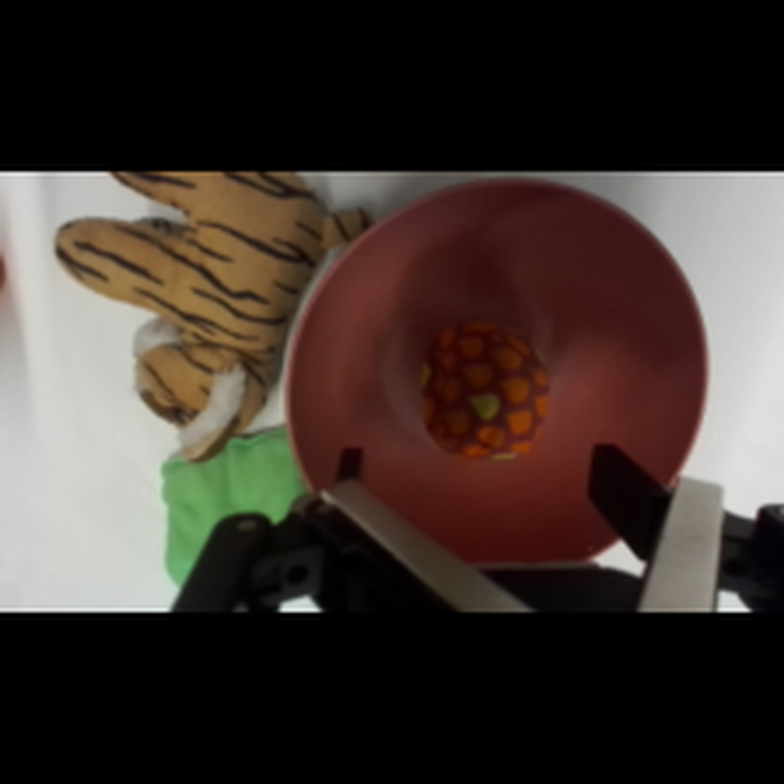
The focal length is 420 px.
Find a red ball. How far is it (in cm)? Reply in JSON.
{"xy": [484, 390], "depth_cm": 21.8}
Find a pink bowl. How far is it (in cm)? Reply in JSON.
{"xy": [649, 299], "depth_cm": 17.8}
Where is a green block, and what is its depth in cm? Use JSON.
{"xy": [229, 498], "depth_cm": 21.9}
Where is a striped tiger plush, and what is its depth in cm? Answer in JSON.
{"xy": [229, 288], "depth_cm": 16.1}
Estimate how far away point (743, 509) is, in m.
0.26
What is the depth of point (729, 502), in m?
0.26
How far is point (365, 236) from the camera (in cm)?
14.9
